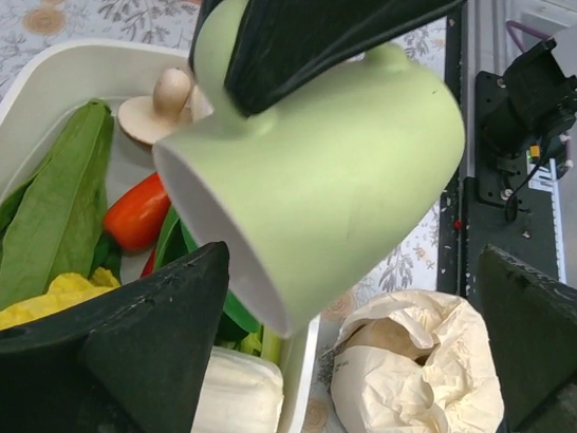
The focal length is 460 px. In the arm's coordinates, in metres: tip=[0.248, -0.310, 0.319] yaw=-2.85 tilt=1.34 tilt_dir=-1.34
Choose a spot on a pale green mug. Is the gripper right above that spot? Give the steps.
Pale green mug: pixel (305, 182)
Where the gripper would land: (349, 254)
Error right in the picture ≈ -0.018 m
Error up in the picture ≈ 0.012 m
Picture right, in the arm's axes = (cos(yaw), sin(yaw)) = (cos(-2.85), sin(-2.85)) = (-0.958, -0.287)
Picture up, in the arm's axes = (-sin(yaw), cos(yaw)) = (0.287, -0.958)
Move = error right × picture right + error up × picture up = -0.018 × (-0.958, -0.287) + 0.012 × (0.287, -0.958) = (0.021, -0.006) m
Target = tip + move = (0.248, -0.310) + (0.021, -0.006) = (0.269, -0.316) m
Distance to move = √(0.021² + (-0.006)²) = 0.022 m
Lined up (within 0.02 m)? 0.022 ≥ 0.02, so no
